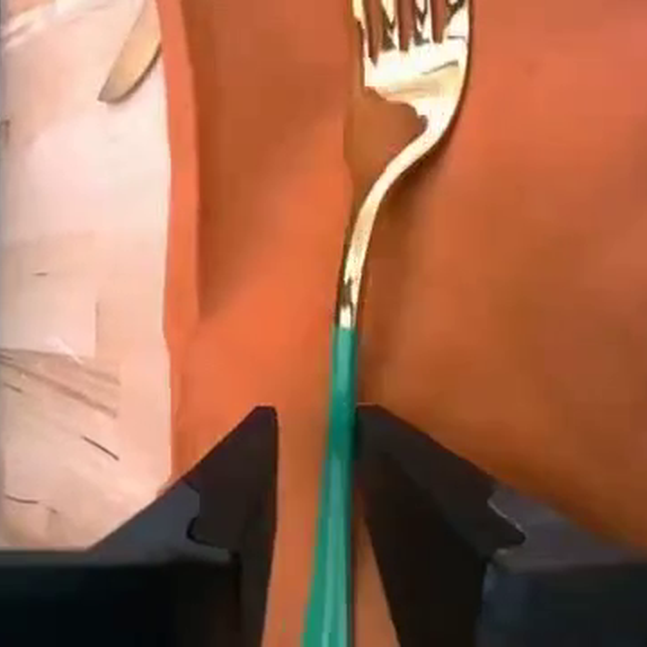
The picture puts the fork near 374,162 at a depth of 11.6 centimeters.
Relative to where the gripper currently aims, the fork near 374,162 lies 1.2 centimeters to the right and 4.6 centimeters up.
